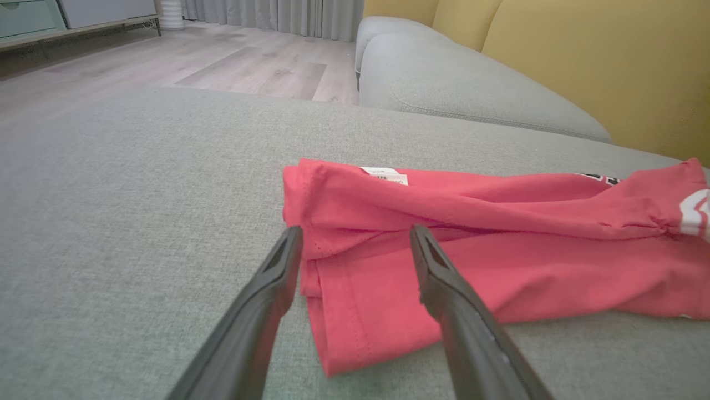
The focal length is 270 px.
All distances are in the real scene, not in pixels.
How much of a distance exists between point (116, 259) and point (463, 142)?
319 mm

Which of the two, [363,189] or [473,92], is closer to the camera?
[363,189]

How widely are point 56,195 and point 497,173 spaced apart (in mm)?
354

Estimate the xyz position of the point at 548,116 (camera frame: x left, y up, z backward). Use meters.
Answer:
(-0.422, 0.209, -0.580)

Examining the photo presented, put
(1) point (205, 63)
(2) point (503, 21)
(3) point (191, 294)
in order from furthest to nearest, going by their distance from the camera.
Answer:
(1) point (205, 63) → (2) point (503, 21) → (3) point (191, 294)

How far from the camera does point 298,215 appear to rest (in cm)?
14.2

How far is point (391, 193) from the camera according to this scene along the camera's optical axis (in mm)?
147

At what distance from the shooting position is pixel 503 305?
5.43 inches

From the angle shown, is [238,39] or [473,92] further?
[238,39]

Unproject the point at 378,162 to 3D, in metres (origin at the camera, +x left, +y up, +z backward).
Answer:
(-0.021, 0.045, -0.246)

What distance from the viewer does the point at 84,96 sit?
3.712 ft

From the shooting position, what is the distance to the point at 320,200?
5.77 inches

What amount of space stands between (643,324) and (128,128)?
0.442 m

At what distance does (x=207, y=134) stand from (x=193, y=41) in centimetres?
260.1

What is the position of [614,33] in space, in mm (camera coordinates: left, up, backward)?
(-692, 477, -678)

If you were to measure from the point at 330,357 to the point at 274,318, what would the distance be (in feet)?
0.168

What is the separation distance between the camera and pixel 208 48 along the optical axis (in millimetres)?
2034

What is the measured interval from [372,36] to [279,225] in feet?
5.130

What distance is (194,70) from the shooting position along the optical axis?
62.04 inches

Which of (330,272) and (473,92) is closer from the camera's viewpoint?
(330,272)

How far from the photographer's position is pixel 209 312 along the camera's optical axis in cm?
13.3

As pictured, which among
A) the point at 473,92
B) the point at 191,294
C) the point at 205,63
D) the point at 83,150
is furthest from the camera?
the point at 205,63

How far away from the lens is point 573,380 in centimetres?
12.9
